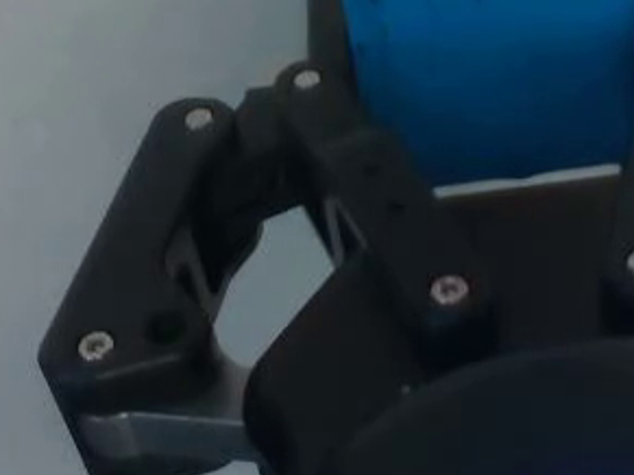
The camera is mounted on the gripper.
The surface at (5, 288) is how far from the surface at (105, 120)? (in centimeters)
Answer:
About 8.9 cm.
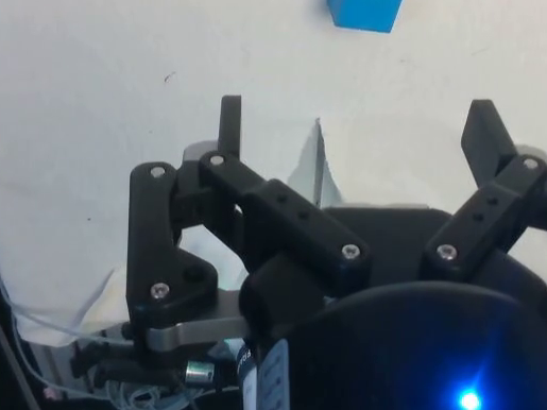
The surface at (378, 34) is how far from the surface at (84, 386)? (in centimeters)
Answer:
About 67.7 cm.
